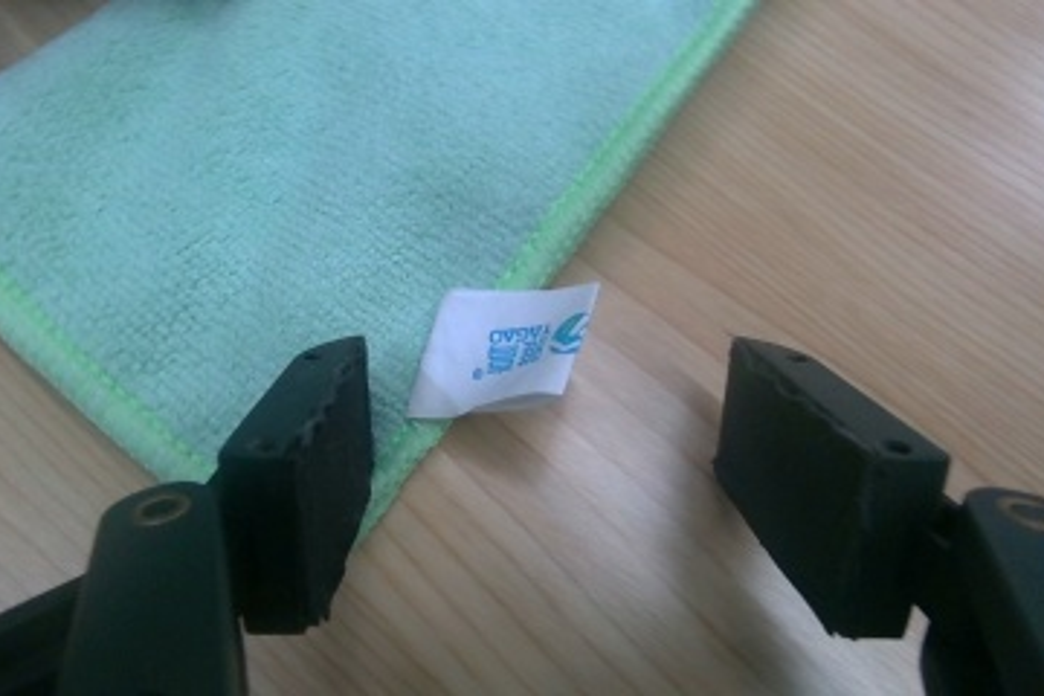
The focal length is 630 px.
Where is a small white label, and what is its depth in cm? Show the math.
Location: (508, 334)
Opposite edges: (425, 355), (578, 348)
Size in the image = sqrt((578 - 425)**2 + (355 - 348)**2) = 153 px
Actual size ~ 2.3 cm
Distance = focal length * actual size / size in the image = 630 * 2.3 / 153 = 9.5 cm
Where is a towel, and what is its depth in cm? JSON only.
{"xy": [213, 195], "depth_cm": 11.4}
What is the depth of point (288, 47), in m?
0.130
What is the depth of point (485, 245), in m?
0.107
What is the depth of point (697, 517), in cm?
10.5
